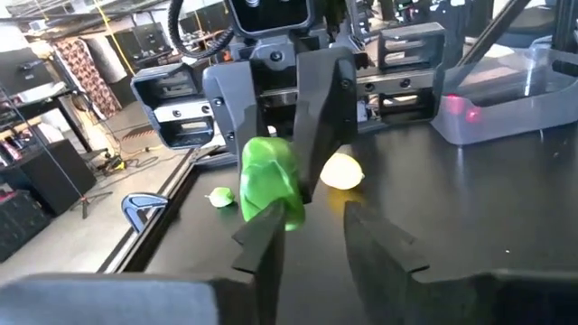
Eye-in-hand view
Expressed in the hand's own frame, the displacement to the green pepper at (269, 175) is 1.8 centimetres left, 1.6 centimetres up and 0.0 centimetres forward.
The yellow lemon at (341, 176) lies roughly 31.0 centimetres from the fingertips.
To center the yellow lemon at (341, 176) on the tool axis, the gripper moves 6.0 centimetres right and 10.1 centimetres down.
